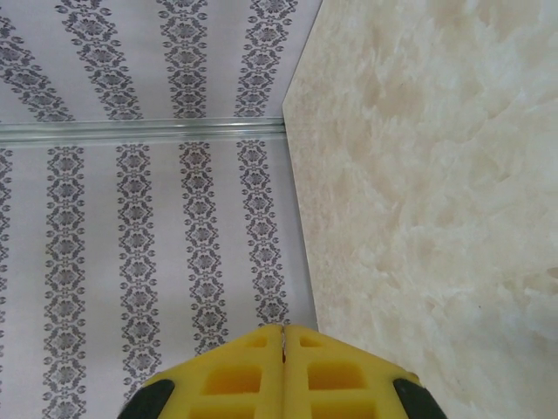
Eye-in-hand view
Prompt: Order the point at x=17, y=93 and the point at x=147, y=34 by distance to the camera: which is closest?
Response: the point at x=147, y=34

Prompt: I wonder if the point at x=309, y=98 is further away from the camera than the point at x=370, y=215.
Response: yes

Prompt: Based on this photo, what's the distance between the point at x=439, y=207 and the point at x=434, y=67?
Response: 12.1cm

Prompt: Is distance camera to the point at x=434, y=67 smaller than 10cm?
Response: no

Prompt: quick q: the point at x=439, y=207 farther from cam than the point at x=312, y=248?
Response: no

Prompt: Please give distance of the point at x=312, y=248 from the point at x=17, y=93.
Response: 60.8cm

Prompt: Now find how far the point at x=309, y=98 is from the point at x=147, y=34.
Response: 27.9cm

